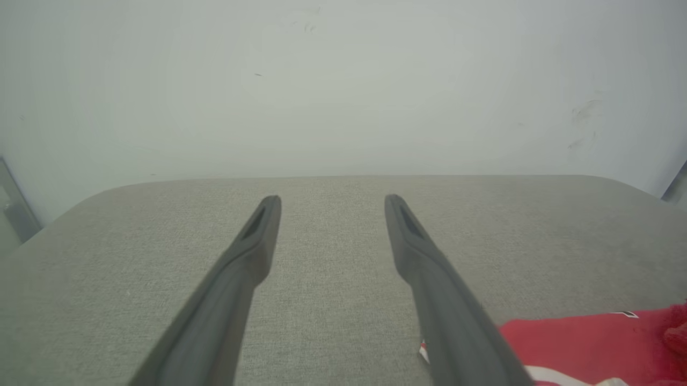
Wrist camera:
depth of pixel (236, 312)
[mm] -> 65 mm.
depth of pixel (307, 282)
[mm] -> 264 mm.
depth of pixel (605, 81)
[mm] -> 641 mm.
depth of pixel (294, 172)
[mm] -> 655 mm.
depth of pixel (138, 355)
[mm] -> 195 mm.
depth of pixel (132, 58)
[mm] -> 502 mm.
